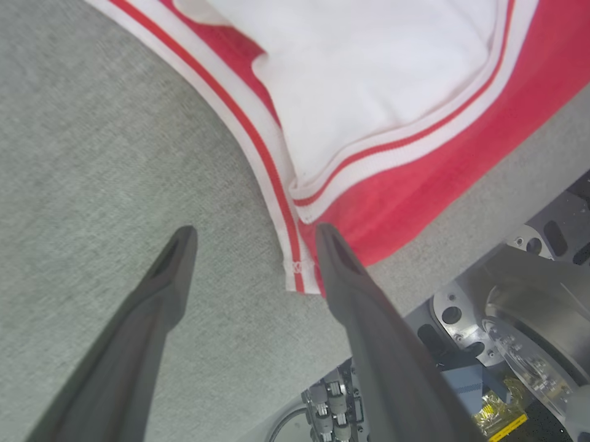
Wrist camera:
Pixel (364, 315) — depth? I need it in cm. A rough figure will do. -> 7 cm
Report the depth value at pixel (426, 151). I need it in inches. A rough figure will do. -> 5 in
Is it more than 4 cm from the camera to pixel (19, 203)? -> yes
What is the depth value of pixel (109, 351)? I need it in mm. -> 60 mm
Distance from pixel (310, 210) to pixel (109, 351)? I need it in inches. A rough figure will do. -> 3 in
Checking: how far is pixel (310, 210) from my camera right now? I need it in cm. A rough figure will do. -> 12 cm
